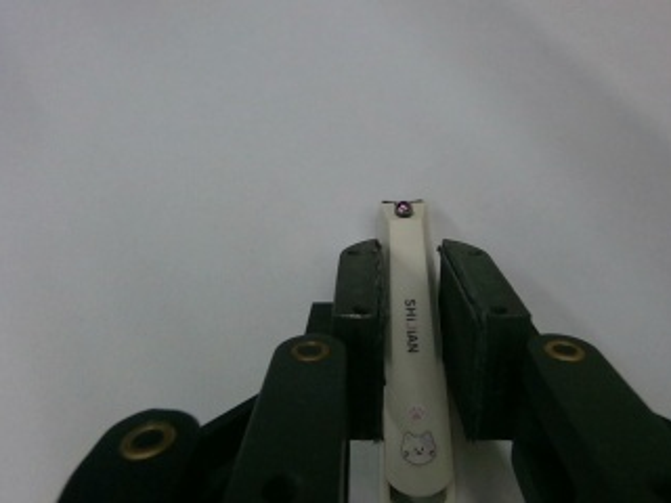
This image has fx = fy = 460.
Which one's nearer, pixel (x=3, y=114) or the nail clipper at pixel (x=412, y=346)?
the nail clipper at pixel (x=412, y=346)
does the camera sit more than 50 mm from pixel (x=302, y=317)
Answer yes or no.
yes
Estimate depth: pixel (x=363, y=390).
approx. 75 mm
Next, the distance between pixel (x=3, y=114) and pixel (x=302, y=317).
approx. 123 mm
Quick one: depth of pixel (x=311, y=212)?
approx. 125 mm
What's the distance to pixel (x=552, y=103) from the camera position?
approx. 132 mm
